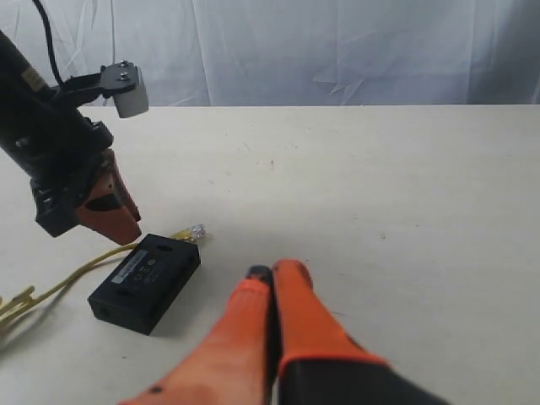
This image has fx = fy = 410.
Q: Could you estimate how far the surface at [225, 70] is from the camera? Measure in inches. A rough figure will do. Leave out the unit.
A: 32
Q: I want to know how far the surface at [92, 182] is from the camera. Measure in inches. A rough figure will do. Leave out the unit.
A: 12
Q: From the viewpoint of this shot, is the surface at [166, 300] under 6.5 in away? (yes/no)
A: no
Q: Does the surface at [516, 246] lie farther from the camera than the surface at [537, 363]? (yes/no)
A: yes
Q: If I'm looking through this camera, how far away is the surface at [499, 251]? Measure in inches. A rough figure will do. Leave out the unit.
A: 15
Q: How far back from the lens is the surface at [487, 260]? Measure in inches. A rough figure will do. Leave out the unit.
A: 15
